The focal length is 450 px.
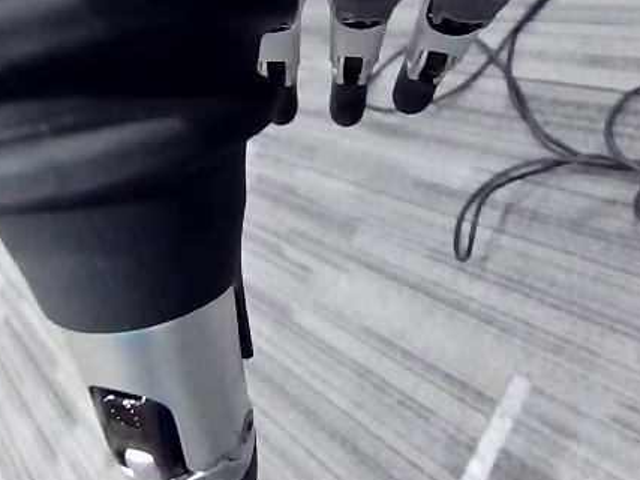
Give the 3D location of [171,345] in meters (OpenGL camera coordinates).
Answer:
(-0.020, -0.015, -0.062)

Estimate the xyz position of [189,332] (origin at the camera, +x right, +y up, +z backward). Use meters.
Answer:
(-0.018, -0.013, -0.063)

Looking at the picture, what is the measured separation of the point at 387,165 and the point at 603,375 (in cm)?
34.1

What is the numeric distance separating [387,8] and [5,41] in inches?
4.29

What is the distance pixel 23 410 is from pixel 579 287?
3.393 ft

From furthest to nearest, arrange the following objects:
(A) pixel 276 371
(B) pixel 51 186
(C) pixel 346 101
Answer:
1. (A) pixel 276 371
2. (C) pixel 346 101
3. (B) pixel 51 186

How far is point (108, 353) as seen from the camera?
0.195ft

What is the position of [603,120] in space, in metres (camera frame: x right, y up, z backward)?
(0.303, 0.130, -0.518)

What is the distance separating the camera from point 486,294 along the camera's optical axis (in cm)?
52.4

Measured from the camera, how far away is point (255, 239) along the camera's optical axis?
737mm

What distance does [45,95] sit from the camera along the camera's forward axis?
0.147 feet

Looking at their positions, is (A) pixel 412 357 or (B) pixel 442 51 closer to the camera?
(B) pixel 442 51

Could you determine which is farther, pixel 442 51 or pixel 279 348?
pixel 279 348

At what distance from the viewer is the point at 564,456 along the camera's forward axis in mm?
444

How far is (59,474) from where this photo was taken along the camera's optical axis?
81.1 cm

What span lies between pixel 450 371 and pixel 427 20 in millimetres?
449

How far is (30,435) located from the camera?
88.8cm

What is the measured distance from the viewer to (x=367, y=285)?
23.67 inches

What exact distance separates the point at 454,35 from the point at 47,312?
5.00 inches

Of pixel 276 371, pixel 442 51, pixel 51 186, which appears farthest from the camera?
pixel 276 371

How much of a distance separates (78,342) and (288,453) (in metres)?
0.582

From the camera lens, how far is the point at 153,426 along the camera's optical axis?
0.065 metres

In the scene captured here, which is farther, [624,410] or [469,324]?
[469,324]
